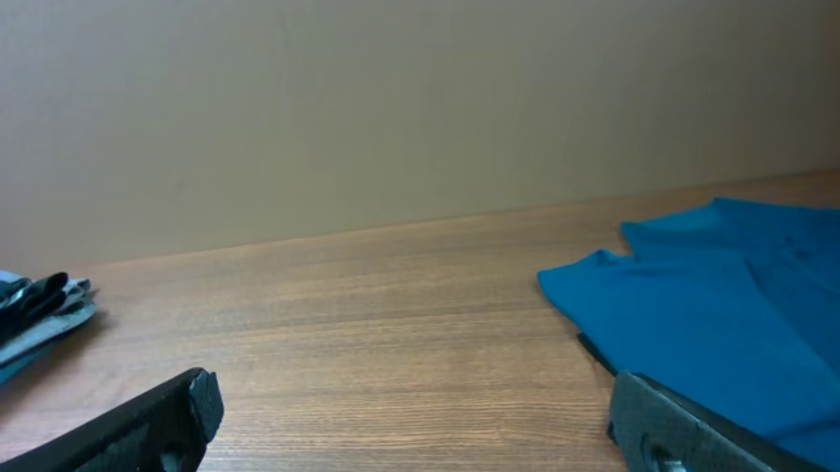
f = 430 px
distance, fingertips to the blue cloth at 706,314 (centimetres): 35.6
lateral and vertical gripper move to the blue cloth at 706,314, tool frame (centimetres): 24.1 right / 13.6 down
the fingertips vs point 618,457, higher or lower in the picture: higher
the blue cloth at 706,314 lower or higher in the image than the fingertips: higher
